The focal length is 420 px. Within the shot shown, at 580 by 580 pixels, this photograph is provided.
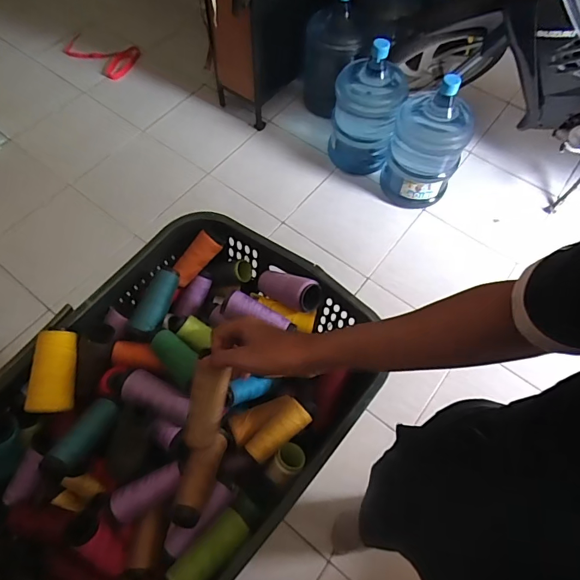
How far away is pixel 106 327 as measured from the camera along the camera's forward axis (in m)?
0.60

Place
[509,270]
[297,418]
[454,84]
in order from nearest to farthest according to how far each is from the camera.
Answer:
1. [297,418]
2. [454,84]
3. [509,270]

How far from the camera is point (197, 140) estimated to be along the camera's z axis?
1740mm

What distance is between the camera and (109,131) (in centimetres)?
170.3

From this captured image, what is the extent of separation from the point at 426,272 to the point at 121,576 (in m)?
1.32

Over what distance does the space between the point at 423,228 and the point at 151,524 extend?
55.32 inches

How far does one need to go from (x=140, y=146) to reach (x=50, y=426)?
1386 millimetres

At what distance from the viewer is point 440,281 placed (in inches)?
60.12

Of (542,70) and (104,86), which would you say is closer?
(542,70)

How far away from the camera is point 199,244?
69.2 cm

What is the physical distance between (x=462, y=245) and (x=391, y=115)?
0.55 m

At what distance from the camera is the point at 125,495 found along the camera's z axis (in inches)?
21.62

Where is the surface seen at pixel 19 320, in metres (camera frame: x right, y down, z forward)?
(-0.904, 0.103, 1.419)

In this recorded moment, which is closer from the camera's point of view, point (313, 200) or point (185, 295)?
point (185, 295)

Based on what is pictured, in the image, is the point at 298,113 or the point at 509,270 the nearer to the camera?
the point at 509,270

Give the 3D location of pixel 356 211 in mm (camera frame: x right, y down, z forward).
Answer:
(263, -310, 1687)

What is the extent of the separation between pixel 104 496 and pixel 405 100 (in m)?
1.46

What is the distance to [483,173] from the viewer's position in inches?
68.96

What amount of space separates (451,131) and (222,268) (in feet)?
3.47

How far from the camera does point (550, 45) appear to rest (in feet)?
4.40

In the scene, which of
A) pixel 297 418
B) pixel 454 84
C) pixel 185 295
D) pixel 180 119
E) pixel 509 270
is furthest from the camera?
pixel 180 119

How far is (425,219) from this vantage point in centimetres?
165.7

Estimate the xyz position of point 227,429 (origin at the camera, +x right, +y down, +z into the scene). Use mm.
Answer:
(-86, 190, 578)
